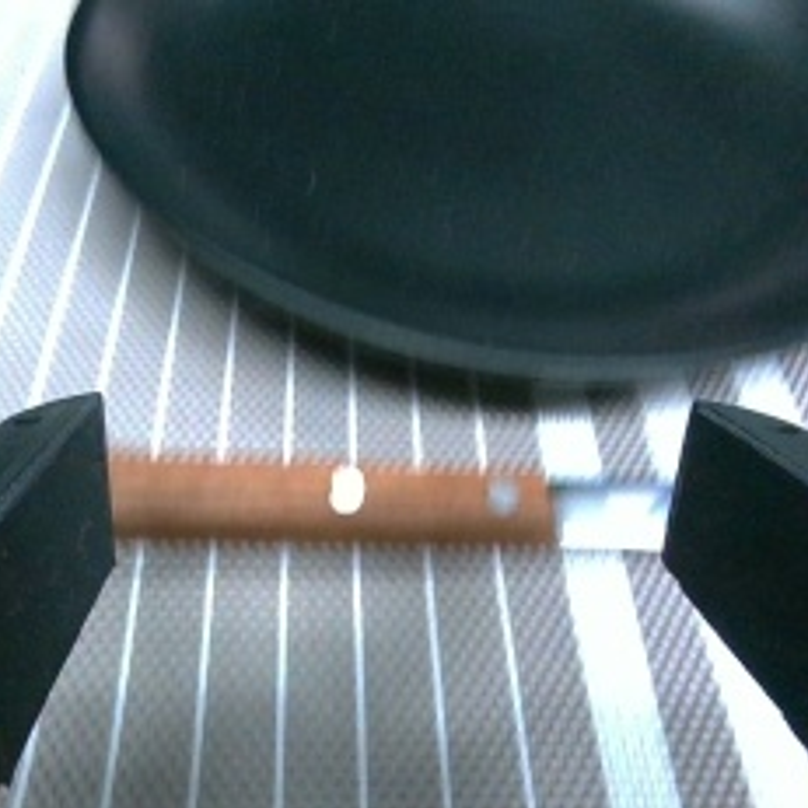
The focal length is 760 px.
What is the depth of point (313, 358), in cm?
16.0
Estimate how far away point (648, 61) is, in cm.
21.9
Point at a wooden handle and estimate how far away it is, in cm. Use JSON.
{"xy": [180, 498], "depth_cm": 12.8}
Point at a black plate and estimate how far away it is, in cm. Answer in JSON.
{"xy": [554, 190], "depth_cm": 18.5}
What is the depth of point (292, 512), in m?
0.128
